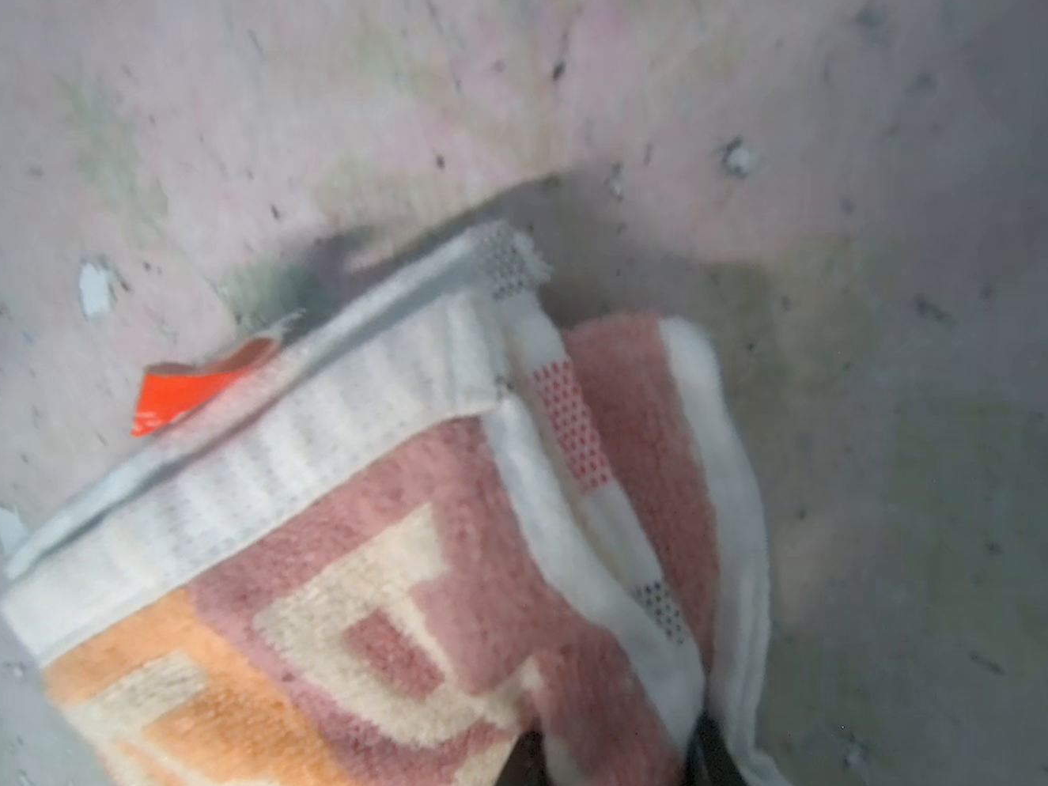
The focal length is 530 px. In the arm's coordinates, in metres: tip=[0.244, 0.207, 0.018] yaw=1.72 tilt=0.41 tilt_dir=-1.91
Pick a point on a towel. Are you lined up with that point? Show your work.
Towel: at (436, 547)
Going straight down, the gripper lands at: (607, 742)
Gap right in the picture: about -0.023 m
Gap up in the picture: about 0.038 m
Picture right, in the arm's axes = (cos(yaw), sin(yaw)) = (cos(1.72), sin(1.72)) = (-0.149, 0.989)
Picture up, in the arm's axes = (-sin(yaw), cos(yaw)) = (-0.989, -0.149)
Move = gap right * picture right + gap up * picture up = -0.023 * (-0.149, 0.989) + 0.038 * (-0.989, -0.149) = (-0.034, -0.028) m
New position = tip + move = (0.244, 0.207) + (-0.034, -0.028) = (0.210, 0.179) m
Length of the move = sqrt((-0.034)^2 + (-0.028)^2) = 0.044 m
Lined up (within 0.02 m)? 0.044 >= 0.02, so no
